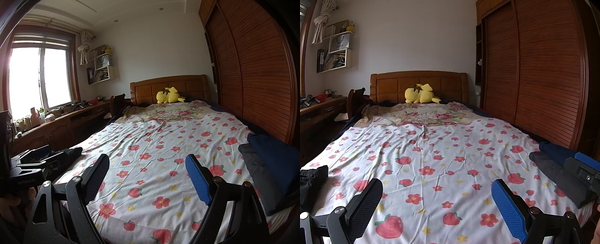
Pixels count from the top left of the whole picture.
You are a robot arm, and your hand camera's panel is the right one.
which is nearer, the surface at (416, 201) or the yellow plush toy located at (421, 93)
The surface at (416, 201)
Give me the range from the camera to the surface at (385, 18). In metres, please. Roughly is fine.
Approximately 1.40 metres
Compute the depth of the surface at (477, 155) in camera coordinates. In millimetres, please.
Approximately 480 millimetres
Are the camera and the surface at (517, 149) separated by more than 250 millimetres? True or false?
True
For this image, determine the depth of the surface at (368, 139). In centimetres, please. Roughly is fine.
Approximately 57 centimetres
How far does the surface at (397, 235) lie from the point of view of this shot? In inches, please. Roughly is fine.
Approximately 7 inches
